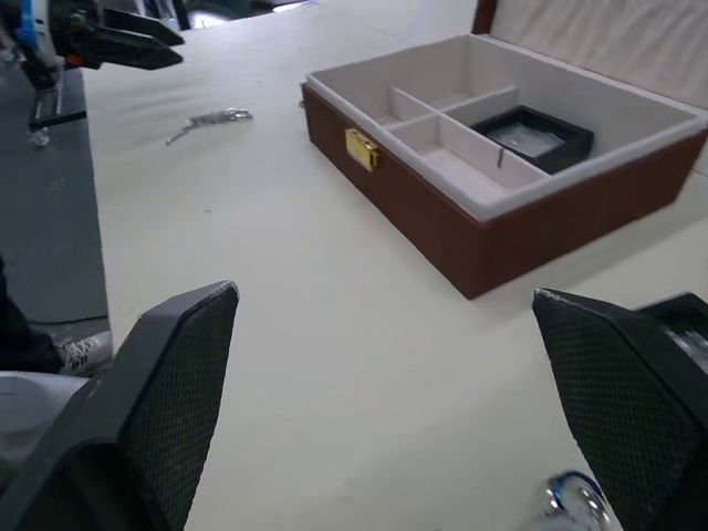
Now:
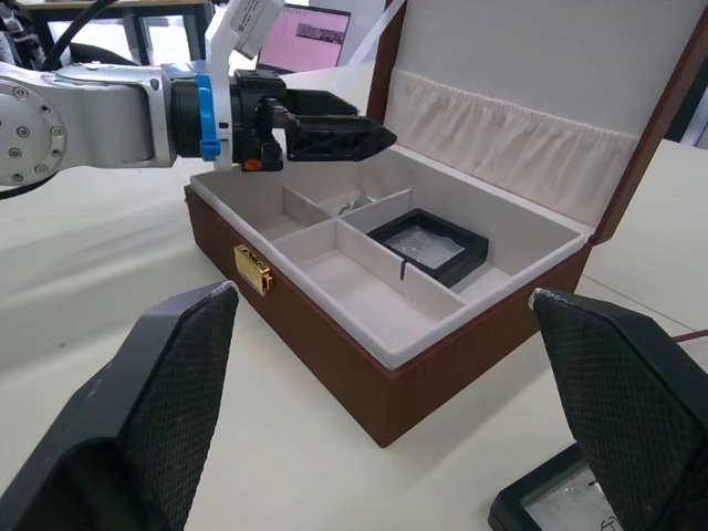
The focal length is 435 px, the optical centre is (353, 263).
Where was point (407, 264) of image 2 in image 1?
[505, 151]
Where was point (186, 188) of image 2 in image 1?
[303, 86]
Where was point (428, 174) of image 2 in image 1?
[536, 68]
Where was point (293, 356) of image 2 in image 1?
[394, 228]
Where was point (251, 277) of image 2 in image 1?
[360, 156]
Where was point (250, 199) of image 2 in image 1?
[358, 97]
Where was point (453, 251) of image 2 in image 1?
[554, 144]
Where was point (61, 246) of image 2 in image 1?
[199, 141]
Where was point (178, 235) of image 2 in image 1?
[294, 132]
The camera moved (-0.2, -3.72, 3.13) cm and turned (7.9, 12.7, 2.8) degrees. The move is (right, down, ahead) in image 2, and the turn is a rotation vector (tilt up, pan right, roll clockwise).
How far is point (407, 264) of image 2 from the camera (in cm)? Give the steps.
Match in image 1: (505, 151)
Lens distortion: small
With the camera's turn undone = (505, 151) rotated by (-7.9, -12.7, -2.8) degrees = (397, 213)
Disparity in y = 213 − 264 = -51 px
Pixels from centre = 213 − 263 = -50 px
Depth = (focal length × move down − pixels from centre × move ahead) ÷ disparity = (435 × (-3.72) − (-50) × 3.13) ÷ (-51) = (-1618.2 − (-156.5)) ÷ (-51) = -1461.7 ÷ (-51) = 28.7 cm
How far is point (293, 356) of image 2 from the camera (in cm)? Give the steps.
Match in image 1: (394, 228)
Lens distortion: small
With the camera's turn undone = (394, 228) rotated by (-7.9, -12.7, -2.8) degrees = (297, 289)
Disparity in y = 289 − 356 = -67 px
Pixels from centre = 289 − 263 = 26 px
Depth = (focal length × move down − pixels from centre × move ahead) ÷ disparity = (435 × (-3.72) − 26 × 3.13) ÷ (-67) = (-1618.2 − 81.38) ÷ (-67) = -1699.58 ÷ (-67) = 25.4 cm
